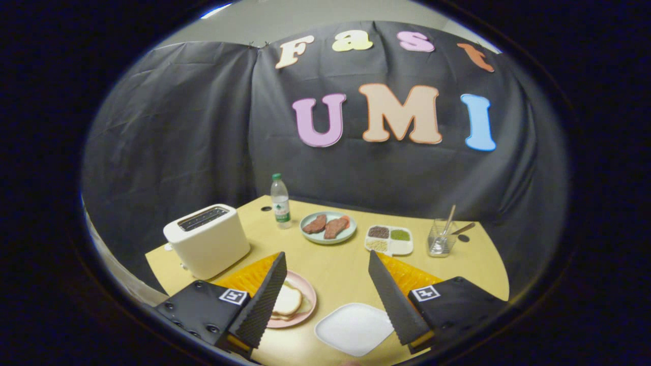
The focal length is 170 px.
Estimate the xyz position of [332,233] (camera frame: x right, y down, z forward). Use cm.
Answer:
(1.0, 17.4, 55.6)

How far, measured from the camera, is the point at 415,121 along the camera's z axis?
57.5cm

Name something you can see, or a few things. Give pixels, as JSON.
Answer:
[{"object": "stick", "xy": [449, 218]}]

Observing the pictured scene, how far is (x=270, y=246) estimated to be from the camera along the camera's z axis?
49.9 centimetres

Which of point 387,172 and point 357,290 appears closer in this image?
point 357,290

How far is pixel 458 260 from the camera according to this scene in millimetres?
365

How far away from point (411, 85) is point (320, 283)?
87.4 centimetres

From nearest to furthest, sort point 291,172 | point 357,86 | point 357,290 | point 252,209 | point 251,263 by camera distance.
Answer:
point 357,290 → point 251,263 → point 357,86 → point 252,209 → point 291,172

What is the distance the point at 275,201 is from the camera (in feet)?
1.89

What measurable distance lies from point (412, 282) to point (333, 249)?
0.44m

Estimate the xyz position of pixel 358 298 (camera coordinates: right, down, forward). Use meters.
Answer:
(0.064, 0.285, 0.300)

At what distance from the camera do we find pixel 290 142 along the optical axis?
872 mm

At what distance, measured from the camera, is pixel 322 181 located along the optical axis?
0.88 meters

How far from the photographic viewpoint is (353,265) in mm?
418

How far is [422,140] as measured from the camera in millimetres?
592

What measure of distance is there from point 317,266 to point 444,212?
630 mm

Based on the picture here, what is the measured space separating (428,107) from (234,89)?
1.11 metres

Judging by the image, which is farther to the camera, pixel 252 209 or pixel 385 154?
pixel 252 209
